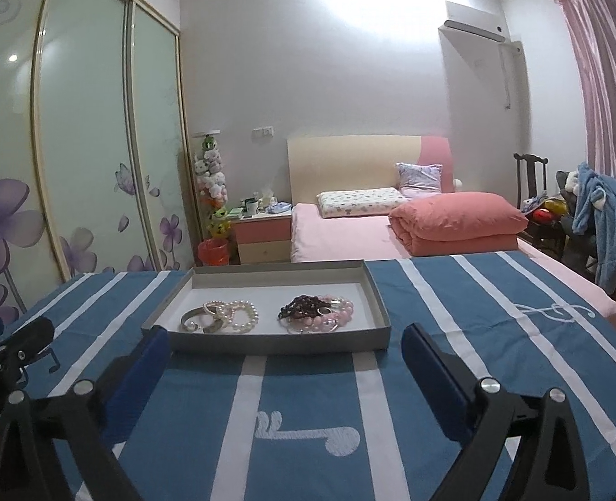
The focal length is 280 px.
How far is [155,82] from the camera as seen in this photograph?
157.0 cm

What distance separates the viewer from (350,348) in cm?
32.0

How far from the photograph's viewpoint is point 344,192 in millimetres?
2219

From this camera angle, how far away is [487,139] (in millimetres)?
2274

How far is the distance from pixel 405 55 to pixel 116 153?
2468mm

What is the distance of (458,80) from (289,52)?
5.378ft

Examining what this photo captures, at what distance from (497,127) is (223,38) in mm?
2809

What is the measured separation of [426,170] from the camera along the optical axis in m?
2.203

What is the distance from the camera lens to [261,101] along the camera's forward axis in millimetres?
2138

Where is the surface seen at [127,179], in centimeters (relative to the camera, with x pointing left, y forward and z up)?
(105.3, 136.4, 41.8)

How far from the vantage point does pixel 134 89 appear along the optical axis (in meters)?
1.265

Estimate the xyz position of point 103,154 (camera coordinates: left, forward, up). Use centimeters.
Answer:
(106.5, 112.9, 51.3)

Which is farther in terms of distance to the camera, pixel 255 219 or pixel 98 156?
pixel 255 219

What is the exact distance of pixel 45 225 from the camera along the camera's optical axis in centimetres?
71.3

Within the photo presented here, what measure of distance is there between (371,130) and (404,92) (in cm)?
51.6

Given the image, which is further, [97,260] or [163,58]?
[163,58]

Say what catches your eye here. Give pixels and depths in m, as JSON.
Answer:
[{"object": "white musical-note motif", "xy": [307, 435], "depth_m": 0.218}, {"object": "shallow grey tray", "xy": [270, 346], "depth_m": 0.319}, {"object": "striped tablecloth", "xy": [297, 478], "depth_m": 0.175}]

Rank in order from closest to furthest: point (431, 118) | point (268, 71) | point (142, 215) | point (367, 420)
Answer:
1. point (367, 420)
2. point (142, 215)
3. point (268, 71)
4. point (431, 118)
